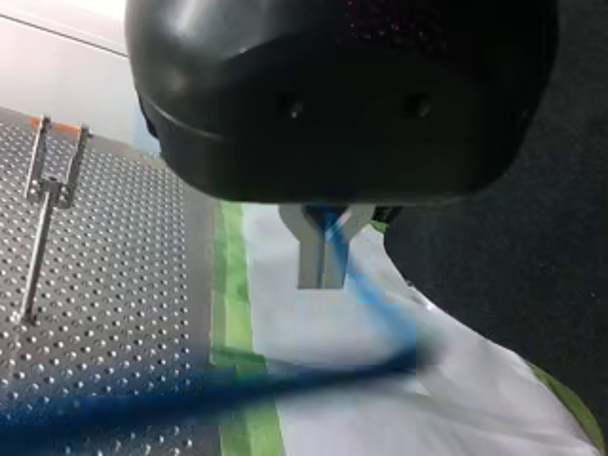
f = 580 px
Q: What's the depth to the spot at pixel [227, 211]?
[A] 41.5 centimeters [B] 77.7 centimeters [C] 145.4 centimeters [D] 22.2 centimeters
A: B
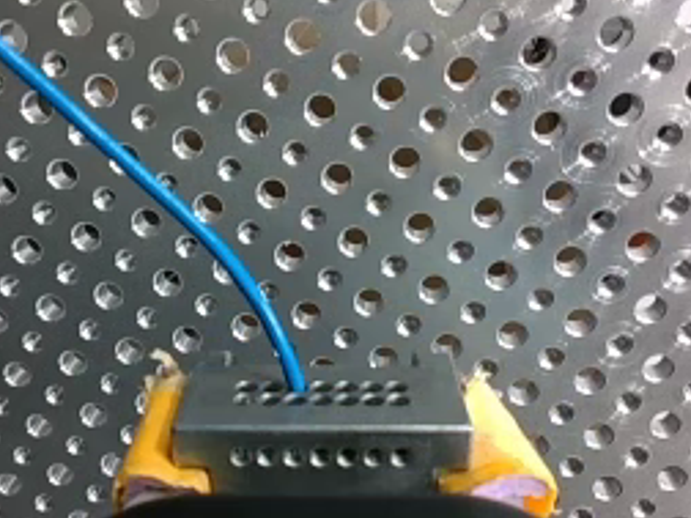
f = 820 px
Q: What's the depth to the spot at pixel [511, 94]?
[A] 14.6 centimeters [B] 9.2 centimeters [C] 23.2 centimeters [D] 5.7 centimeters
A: C
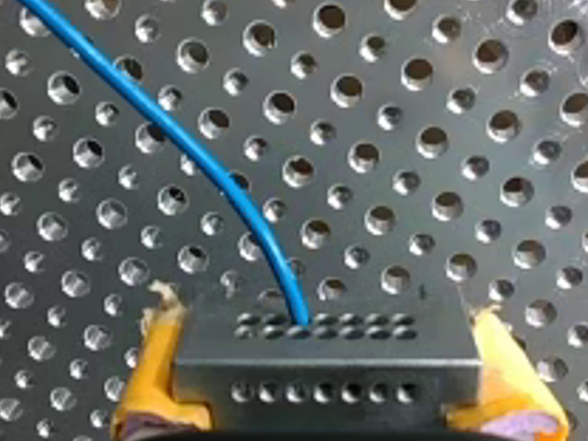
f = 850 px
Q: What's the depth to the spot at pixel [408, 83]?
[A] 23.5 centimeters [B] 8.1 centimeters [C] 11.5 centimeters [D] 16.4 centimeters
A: A
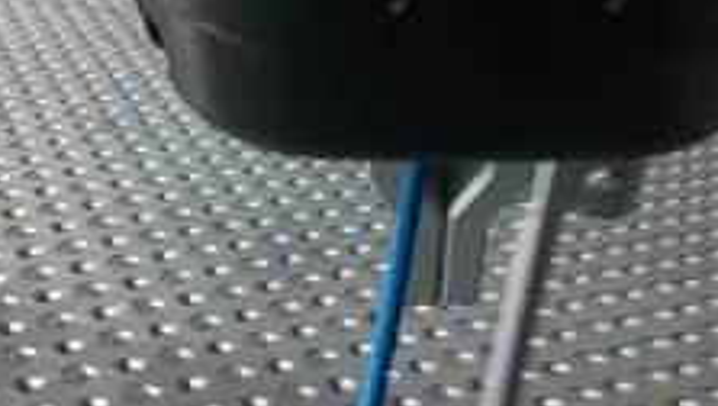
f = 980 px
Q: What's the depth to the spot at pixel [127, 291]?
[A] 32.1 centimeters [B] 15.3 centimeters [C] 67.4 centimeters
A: A
